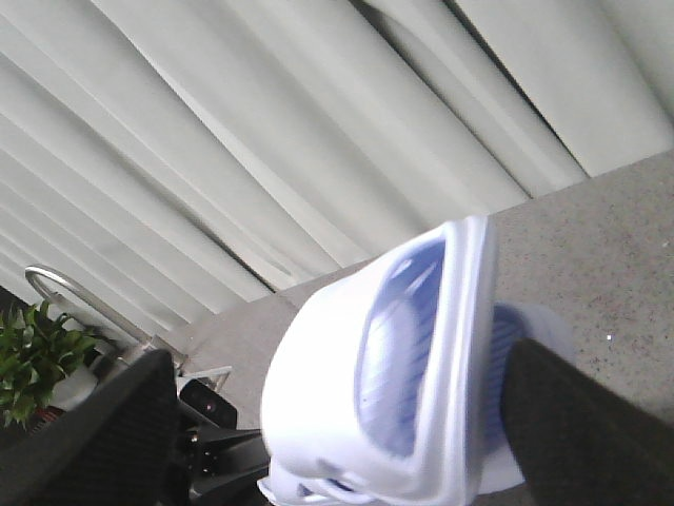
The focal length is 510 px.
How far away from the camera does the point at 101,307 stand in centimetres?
108.2

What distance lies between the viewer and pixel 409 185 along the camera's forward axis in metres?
0.73

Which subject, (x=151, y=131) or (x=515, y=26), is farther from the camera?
(x=151, y=131)

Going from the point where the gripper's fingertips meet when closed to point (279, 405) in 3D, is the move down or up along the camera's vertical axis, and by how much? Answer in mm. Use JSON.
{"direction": "down", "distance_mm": 27}

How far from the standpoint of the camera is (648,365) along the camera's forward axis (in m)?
0.38

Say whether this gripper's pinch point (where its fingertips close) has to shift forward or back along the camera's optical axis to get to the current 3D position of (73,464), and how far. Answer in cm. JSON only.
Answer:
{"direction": "back", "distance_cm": 4.4}

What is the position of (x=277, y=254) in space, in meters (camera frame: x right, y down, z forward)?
(-0.116, 0.023, 0.944)

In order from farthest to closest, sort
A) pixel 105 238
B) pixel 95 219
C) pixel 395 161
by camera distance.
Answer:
pixel 105 238 > pixel 95 219 > pixel 395 161

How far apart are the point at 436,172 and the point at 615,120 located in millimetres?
215

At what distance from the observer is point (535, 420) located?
10.1cm

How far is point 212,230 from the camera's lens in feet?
3.32

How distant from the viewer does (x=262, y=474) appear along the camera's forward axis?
332 millimetres

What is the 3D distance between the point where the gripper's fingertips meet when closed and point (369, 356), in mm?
32

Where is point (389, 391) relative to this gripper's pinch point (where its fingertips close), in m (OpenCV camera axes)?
(0.013, 0.009, 0.025)

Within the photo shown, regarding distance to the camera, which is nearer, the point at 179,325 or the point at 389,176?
the point at 389,176

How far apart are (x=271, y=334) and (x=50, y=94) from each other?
1.838 feet

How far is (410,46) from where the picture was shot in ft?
1.88

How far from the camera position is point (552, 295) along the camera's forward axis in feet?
1.65

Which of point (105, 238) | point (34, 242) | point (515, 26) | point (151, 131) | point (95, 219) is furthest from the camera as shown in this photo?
point (34, 242)

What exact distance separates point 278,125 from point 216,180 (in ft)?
0.61

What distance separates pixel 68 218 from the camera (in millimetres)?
1159

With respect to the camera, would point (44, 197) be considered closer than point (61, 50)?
No

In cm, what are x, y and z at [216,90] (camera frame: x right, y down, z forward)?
(-16.7, -20.3, 69.3)

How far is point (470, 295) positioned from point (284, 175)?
662 millimetres

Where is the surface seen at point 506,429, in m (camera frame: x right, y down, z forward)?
(0.038, 0.043, 0.118)

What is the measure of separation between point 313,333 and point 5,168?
1.15 meters

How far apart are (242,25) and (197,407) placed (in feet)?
1.54
